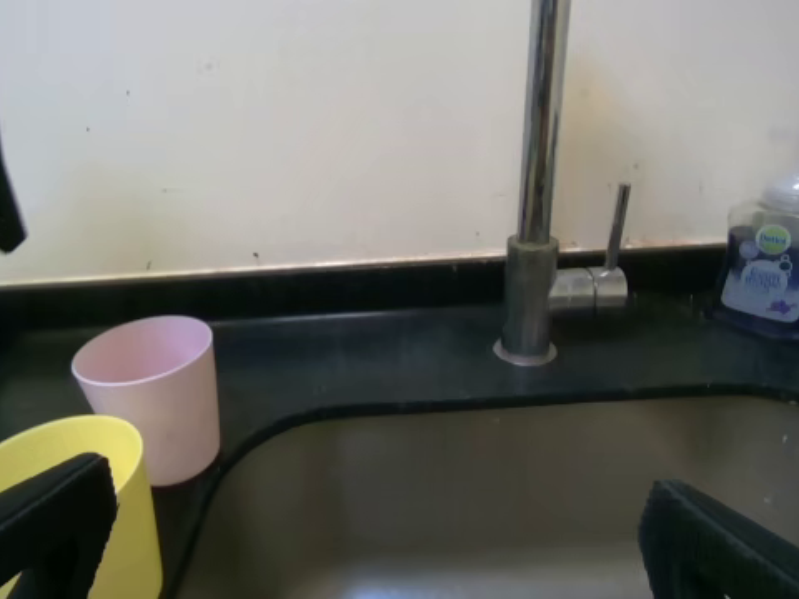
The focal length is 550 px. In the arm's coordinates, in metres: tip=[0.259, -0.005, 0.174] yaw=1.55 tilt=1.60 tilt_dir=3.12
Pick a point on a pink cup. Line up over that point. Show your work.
Pink cup: pixel (147, 400)
Spot straight below the gripper: below the image
Error right in the image ≈ -0.135 m
Error up in the image ≈ 0.163 m
Image right, in the arm's axes = (cos(yaw), sin(yaw)) = (cos(1.55), sin(1.55)) = (0.021, 1.000)
Image up, in the arm's axes = (-sin(yaw), cos(yaw)) = (-1.000, 0.021)
Move = error right × image right + error up × image up = -0.135 × (0.021, 1.000) + 0.163 × (-1.000, 0.021) = (-0.166, -0.132) m
Target = tip + move = (0.259, -0.005) + (-0.166, -0.132) = (0.093, -0.137) m
Length of the move = √((-0.166)² + (-0.132)²) = 0.212 m
Lined up before moving (within 0.02 m)? 0.212 ≥ 0.02, so no
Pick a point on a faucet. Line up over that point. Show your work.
Faucet: pixel (538, 200)
Spot straight below the gripper: below the image
Error right in the image ≈ 0.103 m
Error up in the image ≈ 0.300 m
Image right, in the arm's axes = (cos(yaw), sin(yaw)) = (cos(1.55), sin(1.55)) = (0.021, 1.000)
Image up, in the arm's axes = (-sin(yaw), cos(yaw)) = (-1.000, 0.021)
Move = error right × image right + error up × image up = 0.103 × (0.021, 1.000) + 0.300 × (-1.000, 0.021) = (-0.298, 0.109) m
Target = tip + move = (0.259, -0.005) + (-0.298, 0.109) = (-0.039, 0.104) m
Length of the move = √((-0.298)² + 0.109²) = 0.317 m
Lined up before moving (within 0.02 m)? 0.317 ≥ 0.02, so no
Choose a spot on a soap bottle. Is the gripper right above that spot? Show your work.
Soap bottle: pixel (788, 250)
Spot straight below the gripper: below the image
Error right in the image ≈ 0.294 m
Error up in the image ≈ 0.316 m
Image right, in the arm's axes = (cos(yaw), sin(yaw)) = (cos(1.55), sin(1.55)) = (0.021, 1.000)
Image up, in the arm's axes = (-sin(yaw), cos(yaw)) = (-1.000, 0.021)
Move = error right × image right + error up × image up = 0.294 × (0.021, 1.000) + 0.316 × (-1.000, 0.021) = (-0.310, 0.301) m
Target = tip + move = (0.259, -0.005) + (-0.310, 0.301) = (-0.051, 0.296) m
Length of the move = √((-0.310)² + 0.301²) = 0.432 m
Lined up (within 0.02 m)? 0.432 ≥ 0.02, so no
